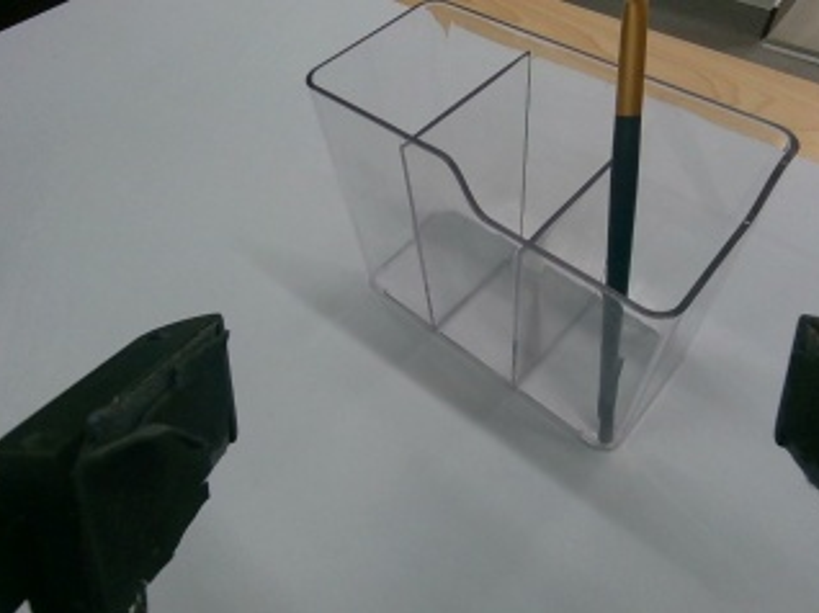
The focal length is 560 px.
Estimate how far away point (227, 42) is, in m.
0.38
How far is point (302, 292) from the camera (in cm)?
25.0
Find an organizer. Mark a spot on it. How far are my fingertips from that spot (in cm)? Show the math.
Where the fingertips would meet: pixel (493, 351), depth ≈ 11.2 cm
Organizer: pixel (464, 106), depth ≈ 16.7 cm
Ahead = object depth − fingertip depth = 16.7 − 11.2 = 5.5 cm
Right of the fingertips ≈ -0.4 cm
Down from the fingertips ≈ -6.9 cm
Straight-line distance = √(ahead² + right² + down²) = √(5.5² + (-0.4)² + (-6.9)²) = 8.8 cm
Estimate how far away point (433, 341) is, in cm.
22.9
